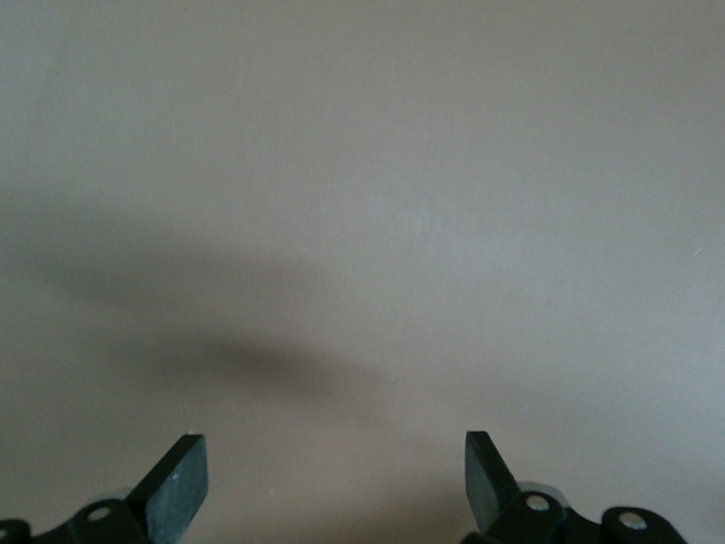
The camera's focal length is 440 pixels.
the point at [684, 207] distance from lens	29.8 cm
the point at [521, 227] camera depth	28.4 cm
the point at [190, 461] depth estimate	13.8 cm
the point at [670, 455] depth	31.8 cm
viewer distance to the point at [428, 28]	26.3 cm
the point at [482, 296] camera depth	28.6 cm
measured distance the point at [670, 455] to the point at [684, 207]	17.8 cm
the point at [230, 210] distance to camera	25.9 cm
